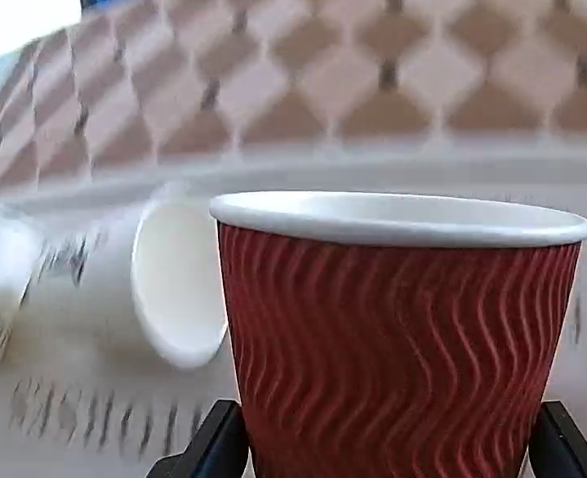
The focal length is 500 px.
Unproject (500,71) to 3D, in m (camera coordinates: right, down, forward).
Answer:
(0.122, -0.105, 0.277)

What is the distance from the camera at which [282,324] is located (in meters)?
0.08

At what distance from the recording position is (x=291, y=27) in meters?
0.36

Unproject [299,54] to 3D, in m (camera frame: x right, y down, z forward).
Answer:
(0.000, -0.129, 0.337)

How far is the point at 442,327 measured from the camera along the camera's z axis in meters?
0.07

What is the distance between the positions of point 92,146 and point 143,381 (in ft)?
0.65

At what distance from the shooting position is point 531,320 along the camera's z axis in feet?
0.26

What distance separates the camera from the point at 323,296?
7.7 cm

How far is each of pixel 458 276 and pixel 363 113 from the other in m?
0.23

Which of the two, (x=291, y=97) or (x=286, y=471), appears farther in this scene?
(x=291, y=97)

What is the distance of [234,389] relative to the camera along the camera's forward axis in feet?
0.76

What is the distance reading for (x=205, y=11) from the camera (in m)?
0.41

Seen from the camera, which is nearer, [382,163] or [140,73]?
[382,163]

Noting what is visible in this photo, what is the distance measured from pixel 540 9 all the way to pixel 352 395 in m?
0.33

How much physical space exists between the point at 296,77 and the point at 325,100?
0.03 metres

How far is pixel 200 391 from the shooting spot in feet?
0.77

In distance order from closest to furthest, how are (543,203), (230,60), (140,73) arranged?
(543,203), (230,60), (140,73)

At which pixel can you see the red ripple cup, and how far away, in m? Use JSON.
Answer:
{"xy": [396, 417], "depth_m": 0.078}
